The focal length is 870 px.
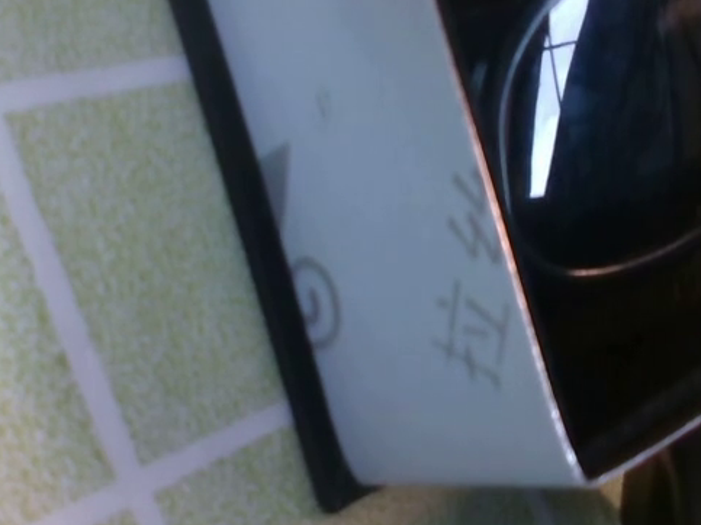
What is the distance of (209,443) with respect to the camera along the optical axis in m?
0.091

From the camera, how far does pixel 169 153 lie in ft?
0.312

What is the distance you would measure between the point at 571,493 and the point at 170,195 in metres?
0.066

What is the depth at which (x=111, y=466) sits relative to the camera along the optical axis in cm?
8.5

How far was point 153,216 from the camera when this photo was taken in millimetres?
93

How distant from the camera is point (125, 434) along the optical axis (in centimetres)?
8.7

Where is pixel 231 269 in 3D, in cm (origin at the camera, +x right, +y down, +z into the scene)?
(-1.3, 0.1, 9.6)

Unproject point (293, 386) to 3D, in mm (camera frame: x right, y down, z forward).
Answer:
(-6, 14, 96)

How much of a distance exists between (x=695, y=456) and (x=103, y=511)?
0.060m

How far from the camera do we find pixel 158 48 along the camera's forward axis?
0.097m

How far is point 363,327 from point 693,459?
38 mm

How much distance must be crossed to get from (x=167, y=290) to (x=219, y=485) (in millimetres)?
21

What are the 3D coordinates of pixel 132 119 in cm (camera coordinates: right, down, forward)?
(-2.3, -1.5, 9.4)

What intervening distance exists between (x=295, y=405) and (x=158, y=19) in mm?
45

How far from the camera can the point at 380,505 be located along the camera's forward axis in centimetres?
10.1

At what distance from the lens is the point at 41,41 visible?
3.55 inches

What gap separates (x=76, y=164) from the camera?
90mm
